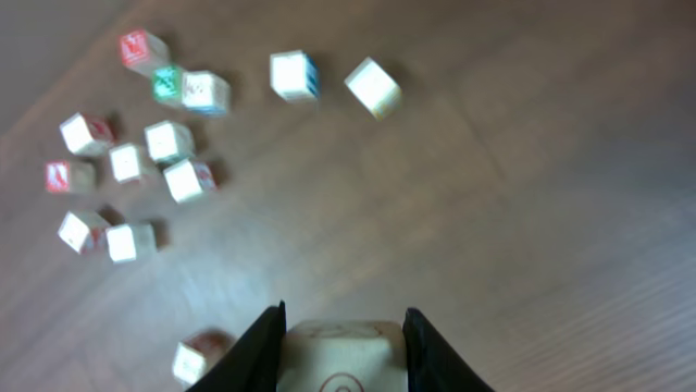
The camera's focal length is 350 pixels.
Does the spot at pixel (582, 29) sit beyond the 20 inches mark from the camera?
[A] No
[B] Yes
A
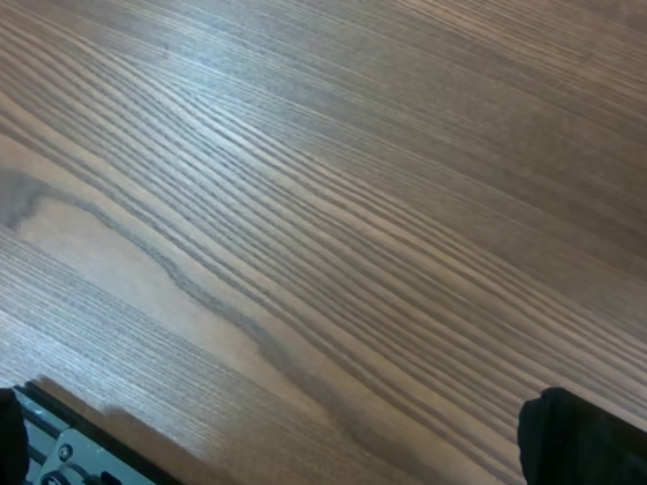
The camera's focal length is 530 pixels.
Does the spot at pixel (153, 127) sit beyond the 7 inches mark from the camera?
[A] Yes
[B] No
A
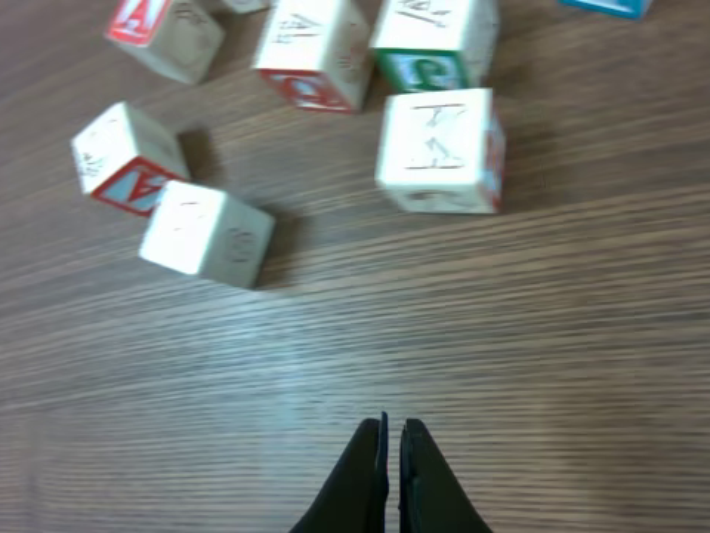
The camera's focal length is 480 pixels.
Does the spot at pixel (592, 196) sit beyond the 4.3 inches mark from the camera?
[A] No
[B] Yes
B
